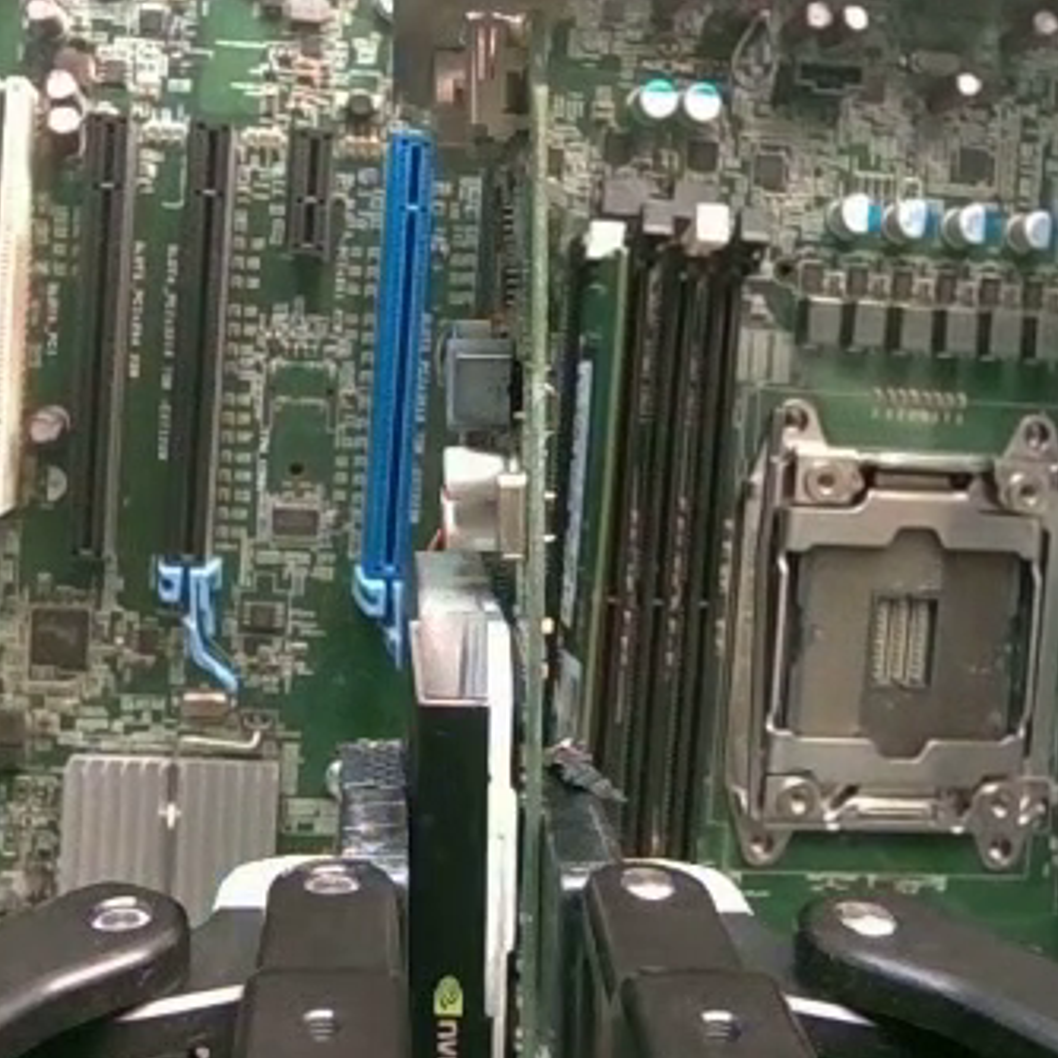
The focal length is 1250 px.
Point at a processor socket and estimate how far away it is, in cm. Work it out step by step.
Pixel: (894, 676)
Edges: (888, 832), (908, 455)
Size in pixels = sqrt((908 - 888)**2 + (832 - 455)**2) = 378 px
Physical size ~ 8.3 cm
Distance = focal length * physical size / size in pixels = 1250 * 8.3 / 378 = 27.4 cm
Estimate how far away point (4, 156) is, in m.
0.244
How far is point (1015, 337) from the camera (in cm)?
26.9
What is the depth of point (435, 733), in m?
0.126
